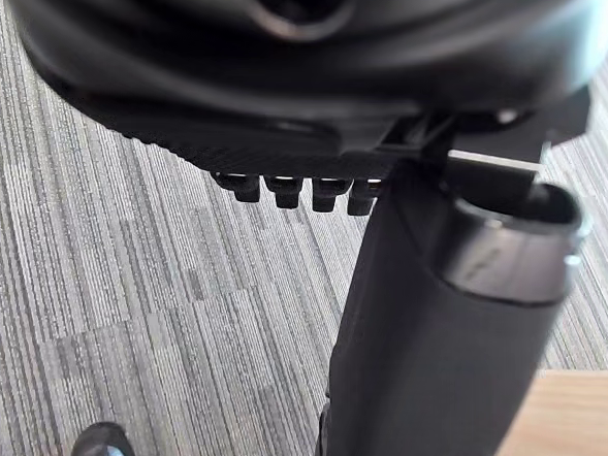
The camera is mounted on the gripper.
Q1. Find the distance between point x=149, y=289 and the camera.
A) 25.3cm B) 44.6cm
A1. B

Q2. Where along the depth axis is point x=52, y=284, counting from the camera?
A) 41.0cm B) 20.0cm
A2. A

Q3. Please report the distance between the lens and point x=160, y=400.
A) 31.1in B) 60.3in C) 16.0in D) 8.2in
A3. C

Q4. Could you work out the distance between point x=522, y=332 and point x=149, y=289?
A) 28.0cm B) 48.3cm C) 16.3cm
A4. B

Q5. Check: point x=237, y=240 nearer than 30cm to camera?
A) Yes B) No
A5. B

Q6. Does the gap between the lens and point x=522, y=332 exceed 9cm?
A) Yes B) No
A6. B

